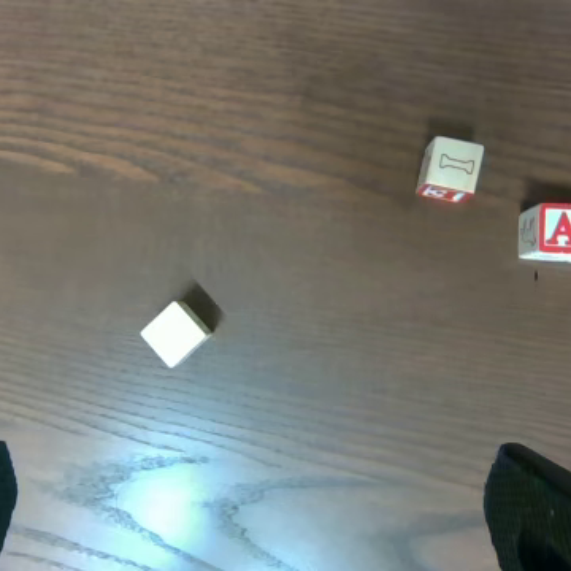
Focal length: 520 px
Operator: Is the gap between the fingertips and the plain wood block at (x=175, y=332) smaller than 50 centimetres?
Robot: yes
